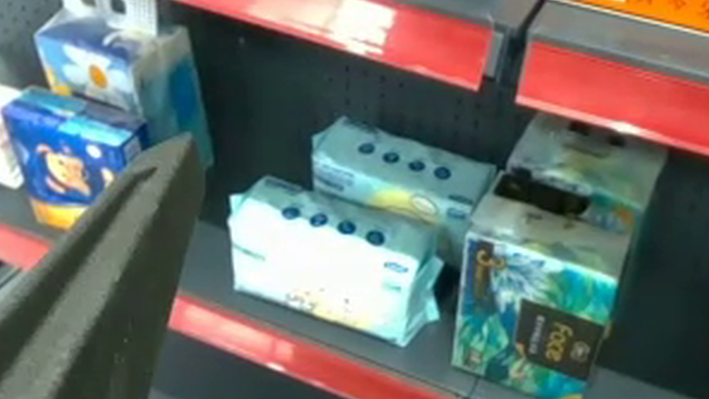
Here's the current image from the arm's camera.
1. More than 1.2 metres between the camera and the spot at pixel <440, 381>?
no
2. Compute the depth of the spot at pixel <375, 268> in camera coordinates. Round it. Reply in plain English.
The depth is 0.74 metres.
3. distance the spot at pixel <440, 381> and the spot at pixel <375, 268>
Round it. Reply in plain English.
It's about 0.12 metres.
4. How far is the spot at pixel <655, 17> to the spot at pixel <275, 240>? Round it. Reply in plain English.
~0.42 metres
